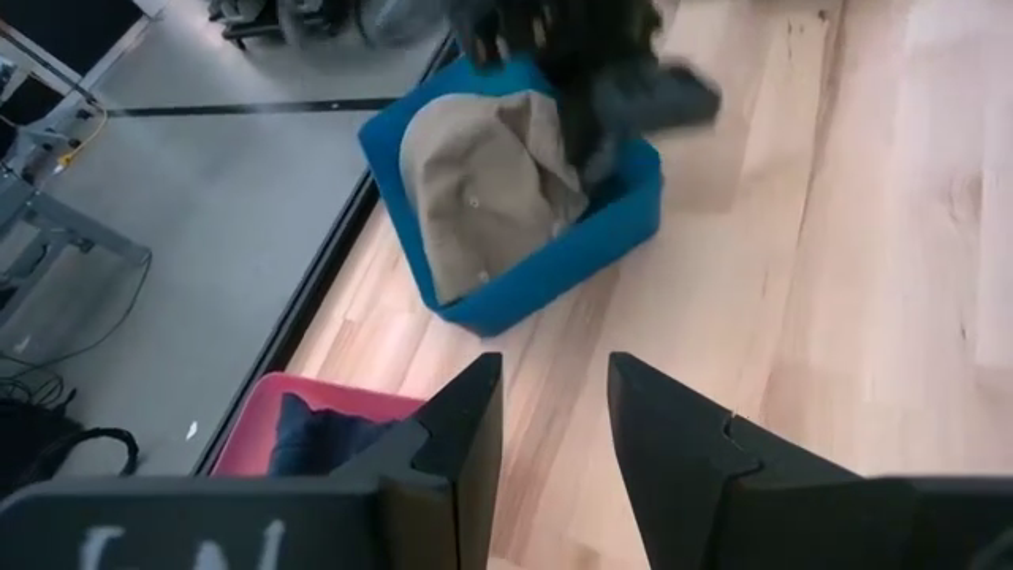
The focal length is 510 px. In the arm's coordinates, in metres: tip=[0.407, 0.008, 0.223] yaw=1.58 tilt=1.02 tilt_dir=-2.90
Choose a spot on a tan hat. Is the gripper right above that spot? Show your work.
Tan hat: pixel (481, 189)
Where the gripper would land: (677, 554)
Offset right in the image: about -0.092 m
Offset up in the image: about 0.248 m
Image right, in the arm's axes = (cos(yaw), sin(yaw)) = (cos(1.58), sin(1.58)) = (-0.009, 1.000)
Image up, in the arm's axes = (-sin(yaw), cos(yaw)) = (-1.000, -0.009)
Move = offset right * image right + offset up * image up = -0.092 * (-0.009, 1.000) + 0.248 * (-1.000, -0.009) = (-0.247, -0.094) m
Target = tip + move = (0.407, 0.008) + (-0.247, -0.094) = (0.160, -0.086) m
Length of the move = sqrt((-0.247)^2 + (-0.094)^2) = 0.264 m
Lined up (within 0.02 m)? 0.264 >= 0.02, so no
